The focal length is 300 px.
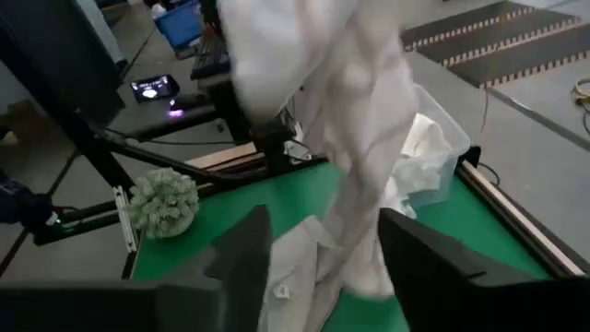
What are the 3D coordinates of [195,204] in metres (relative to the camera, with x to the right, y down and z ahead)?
(-0.225, 0.080, 0.646)

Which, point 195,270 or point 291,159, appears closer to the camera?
point 195,270

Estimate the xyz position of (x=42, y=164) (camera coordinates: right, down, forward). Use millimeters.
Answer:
(-2640, -28, 3026)

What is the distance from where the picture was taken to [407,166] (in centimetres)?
50.4

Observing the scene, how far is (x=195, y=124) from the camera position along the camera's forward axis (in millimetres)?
1024

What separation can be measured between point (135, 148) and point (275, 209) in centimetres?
33.7

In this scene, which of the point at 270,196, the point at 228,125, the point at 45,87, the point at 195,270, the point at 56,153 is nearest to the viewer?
the point at 195,270

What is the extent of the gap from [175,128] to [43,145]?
346.1 cm

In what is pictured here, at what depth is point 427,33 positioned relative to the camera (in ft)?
11.25

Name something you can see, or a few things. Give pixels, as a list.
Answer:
- clear bin (433,147)

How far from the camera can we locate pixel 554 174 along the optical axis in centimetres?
165.7

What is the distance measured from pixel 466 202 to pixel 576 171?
1.61 meters

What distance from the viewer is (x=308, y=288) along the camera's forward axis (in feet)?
1.49

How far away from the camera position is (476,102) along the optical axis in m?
2.29

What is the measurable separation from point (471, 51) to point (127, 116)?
3101mm

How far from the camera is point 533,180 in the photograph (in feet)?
5.44

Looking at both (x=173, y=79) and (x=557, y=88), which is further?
(x=557, y=88)

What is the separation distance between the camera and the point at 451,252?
71 millimetres
